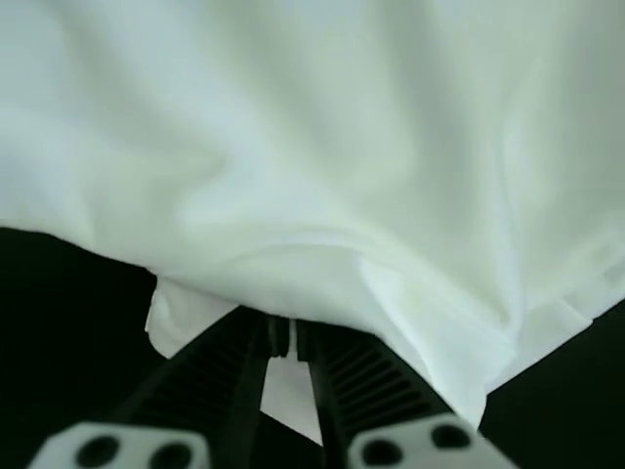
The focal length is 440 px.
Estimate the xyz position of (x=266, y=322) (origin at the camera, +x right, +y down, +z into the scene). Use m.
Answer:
(-0.013, 0.028, 0.134)

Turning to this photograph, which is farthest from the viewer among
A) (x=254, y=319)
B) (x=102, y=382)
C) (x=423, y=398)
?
(x=102, y=382)

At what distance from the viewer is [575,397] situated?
0.571 feet

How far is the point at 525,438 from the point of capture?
7.27 inches

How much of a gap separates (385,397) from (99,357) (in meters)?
0.117

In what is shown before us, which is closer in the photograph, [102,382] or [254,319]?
[254,319]

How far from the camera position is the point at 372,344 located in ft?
0.394

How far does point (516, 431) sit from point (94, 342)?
0.171 metres

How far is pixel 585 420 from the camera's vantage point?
0.180 m

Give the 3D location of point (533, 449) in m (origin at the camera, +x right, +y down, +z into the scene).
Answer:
(0.095, 0.093, 0.188)

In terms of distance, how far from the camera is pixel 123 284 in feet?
0.501

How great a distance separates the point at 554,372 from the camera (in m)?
0.168

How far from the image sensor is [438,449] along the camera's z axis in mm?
86

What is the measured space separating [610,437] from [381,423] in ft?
0.492

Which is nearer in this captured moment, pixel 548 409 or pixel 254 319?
pixel 254 319

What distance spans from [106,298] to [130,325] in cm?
1.3

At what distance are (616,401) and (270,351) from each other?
0.466ft

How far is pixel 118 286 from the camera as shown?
153 mm

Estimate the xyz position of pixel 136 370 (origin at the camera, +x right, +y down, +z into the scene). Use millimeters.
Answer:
(-66, 54, 170)

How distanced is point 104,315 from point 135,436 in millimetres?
83

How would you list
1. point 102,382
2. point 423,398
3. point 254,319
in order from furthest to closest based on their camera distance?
point 102,382 > point 254,319 > point 423,398

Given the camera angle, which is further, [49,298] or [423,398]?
[49,298]

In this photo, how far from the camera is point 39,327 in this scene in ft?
0.533
